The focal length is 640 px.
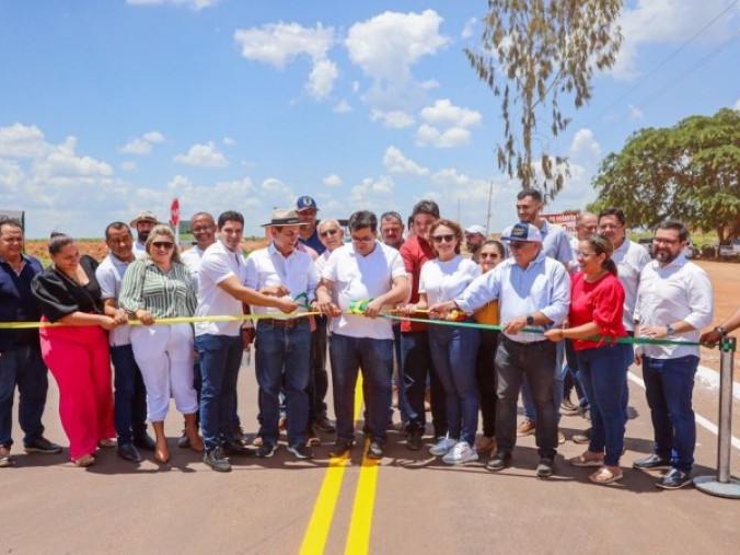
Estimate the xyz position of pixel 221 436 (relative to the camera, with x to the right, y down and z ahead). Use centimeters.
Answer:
(-134, 143, 575)

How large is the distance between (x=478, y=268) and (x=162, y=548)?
358 centimetres

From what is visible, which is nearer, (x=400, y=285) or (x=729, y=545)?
(x=729, y=545)

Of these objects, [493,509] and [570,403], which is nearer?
[493,509]

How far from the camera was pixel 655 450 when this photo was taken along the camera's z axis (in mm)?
5728

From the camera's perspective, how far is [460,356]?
227 inches

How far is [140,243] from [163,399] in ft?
8.20

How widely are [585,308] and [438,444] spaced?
186 centimetres

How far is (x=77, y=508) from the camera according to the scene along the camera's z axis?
15.2 feet

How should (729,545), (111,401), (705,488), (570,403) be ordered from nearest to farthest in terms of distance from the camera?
1. (729,545)
2. (705,488)
3. (111,401)
4. (570,403)

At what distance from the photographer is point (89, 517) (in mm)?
4456

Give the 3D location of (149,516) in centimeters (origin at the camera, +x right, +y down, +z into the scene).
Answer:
(-155, 168, 447)

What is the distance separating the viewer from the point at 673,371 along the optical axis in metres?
5.22

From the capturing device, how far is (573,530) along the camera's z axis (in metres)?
4.30

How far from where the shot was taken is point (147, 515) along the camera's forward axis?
14.7ft

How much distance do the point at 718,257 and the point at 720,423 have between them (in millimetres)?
50372

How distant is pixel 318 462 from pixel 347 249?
1.95m

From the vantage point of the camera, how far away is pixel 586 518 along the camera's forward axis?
450cm

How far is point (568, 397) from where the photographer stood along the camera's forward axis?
8032 millimetres

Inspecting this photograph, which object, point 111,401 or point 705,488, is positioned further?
point 111,401

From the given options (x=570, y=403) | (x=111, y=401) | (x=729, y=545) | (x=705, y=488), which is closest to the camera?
(x=729, y=545)

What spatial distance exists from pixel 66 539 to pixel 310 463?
2.15 meters

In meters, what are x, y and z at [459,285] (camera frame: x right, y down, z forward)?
(0.81, 0.07, 5.88)
